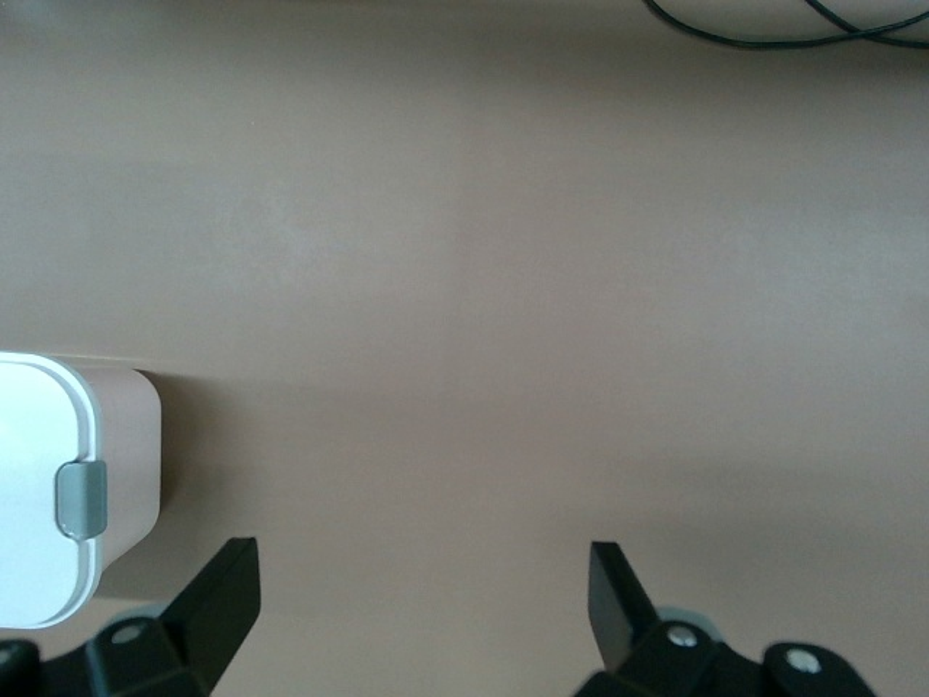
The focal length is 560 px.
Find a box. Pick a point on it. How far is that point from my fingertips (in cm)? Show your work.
Where the fingertips would meet: pixel (431, 555), depth ≈ 16.4 cm
Box: pixel (58, 485), depth ≈ 45.2 cm
Ahead = object depth − fingertip depth = 45.2 − 16.4 = 28.8 cm
Right of the fingertips ≈ -32.2 cm
Down from the fingertips ≈ 5.0 cm
Distance = √(ahead² + right² + down²) = √(28.8² + (-32.2)² + 5.0²) = 43.5 cm
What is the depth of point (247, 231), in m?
0.60
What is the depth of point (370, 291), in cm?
59.6
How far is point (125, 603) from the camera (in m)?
0.63
